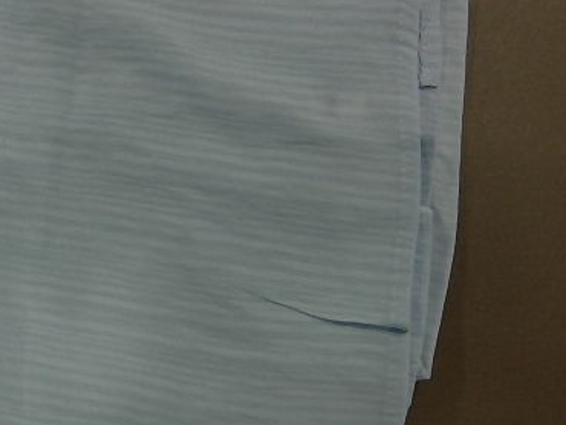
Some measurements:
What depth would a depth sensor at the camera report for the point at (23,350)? Approx. 29.1 centimeters.
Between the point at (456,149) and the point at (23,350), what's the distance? Approx. 20.2 centimeters.
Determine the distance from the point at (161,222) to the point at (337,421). Approx. 10.9 centimeters.
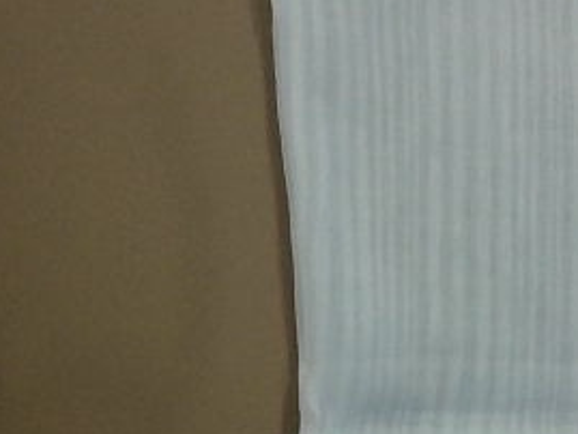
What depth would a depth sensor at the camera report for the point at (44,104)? Approx. 22.5 centimeters.
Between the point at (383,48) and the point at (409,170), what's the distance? Approx. 2.8 centimeters.
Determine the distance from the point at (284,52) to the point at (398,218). Approx. 4.5 centimeters.
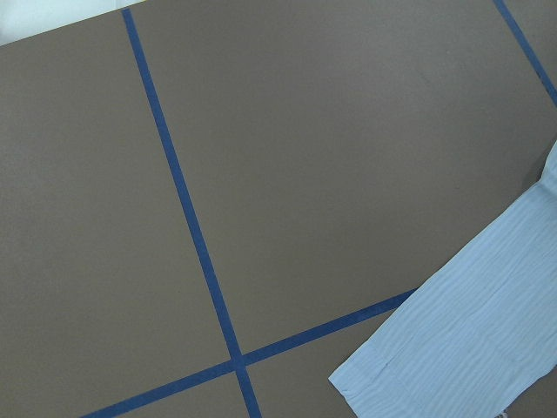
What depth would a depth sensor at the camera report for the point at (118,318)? Approx. 36.8 centimeters.
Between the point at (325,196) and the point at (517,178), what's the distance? Approx. 19.4 centimeters.
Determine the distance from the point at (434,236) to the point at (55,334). Approx. 36.3 centimeters.
